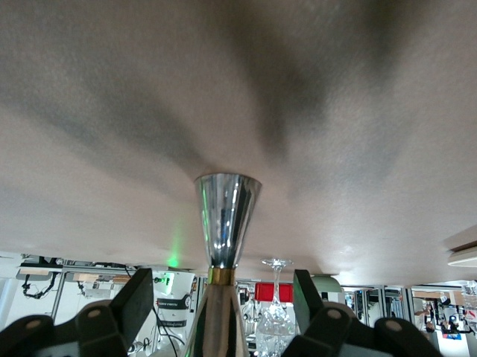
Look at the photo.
Lining up the fingers on the jigger at (227, 216) means moving them 0.1 inches to the right and 1.7 inches up.
